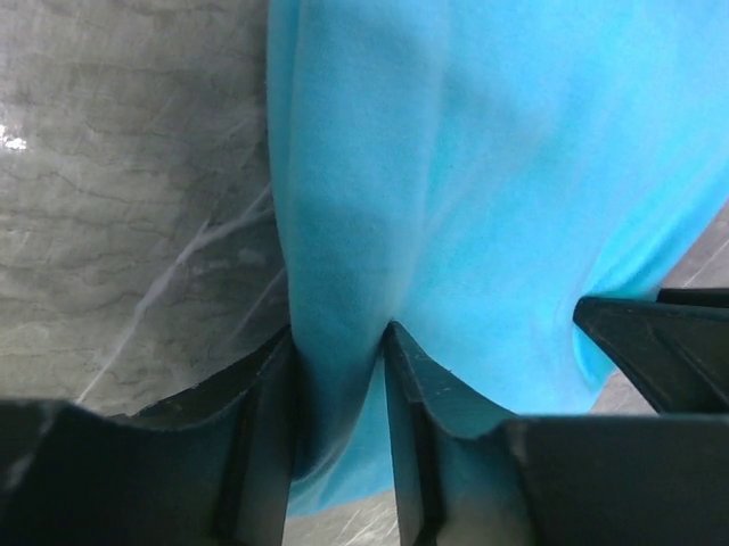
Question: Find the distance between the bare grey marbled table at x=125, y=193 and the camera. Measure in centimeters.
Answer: Roughly 11.1 cm.

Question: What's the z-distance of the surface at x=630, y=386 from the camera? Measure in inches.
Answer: Somewhere near 13.7 in.

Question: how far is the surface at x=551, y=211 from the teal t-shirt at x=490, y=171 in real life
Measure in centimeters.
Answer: Roughly 3.8 cm in a straight line.

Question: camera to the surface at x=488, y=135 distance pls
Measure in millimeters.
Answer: 139 mm, roughly.

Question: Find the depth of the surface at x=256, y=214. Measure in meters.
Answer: 0.130 m from the camera.

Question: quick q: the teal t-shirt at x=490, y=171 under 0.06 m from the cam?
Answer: nope

